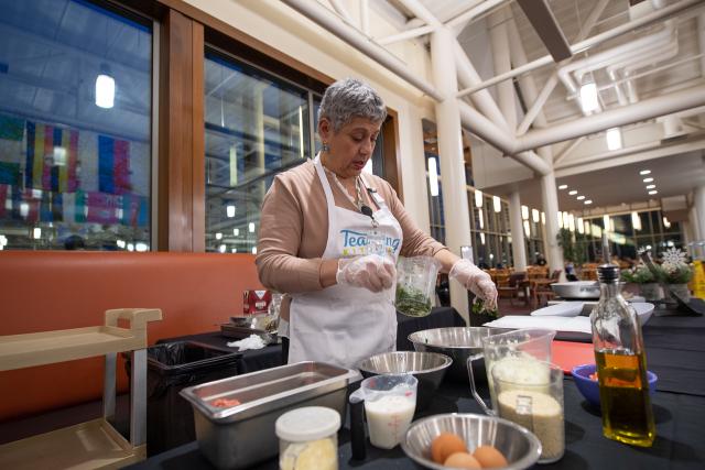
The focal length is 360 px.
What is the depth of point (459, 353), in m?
1.036
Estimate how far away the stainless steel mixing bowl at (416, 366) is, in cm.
91.4
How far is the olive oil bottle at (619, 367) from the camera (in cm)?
63.7
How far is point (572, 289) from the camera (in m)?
2.201
